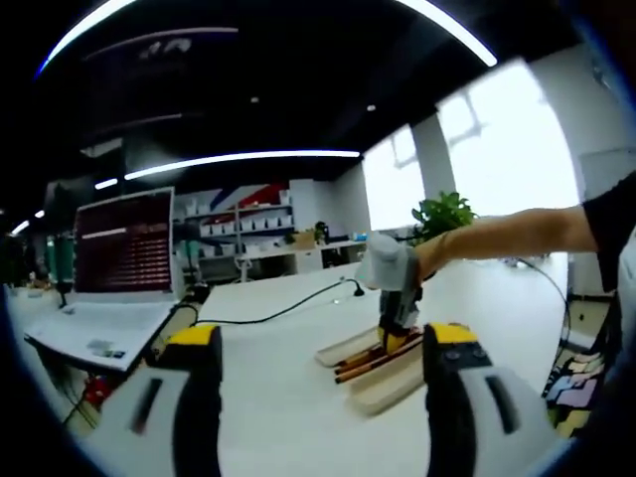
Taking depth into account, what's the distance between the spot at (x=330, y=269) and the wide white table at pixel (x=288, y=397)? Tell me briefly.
Somewhere around 0.98 meters.
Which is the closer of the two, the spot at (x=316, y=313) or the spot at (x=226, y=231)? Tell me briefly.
Going with the spot at (x=316, y=313).
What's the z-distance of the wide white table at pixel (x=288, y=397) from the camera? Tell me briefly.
I'd estimate 0.22 meters.
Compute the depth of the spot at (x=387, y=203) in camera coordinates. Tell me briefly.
The camera is 3.99 meters from the spot at (x=387, y=203).
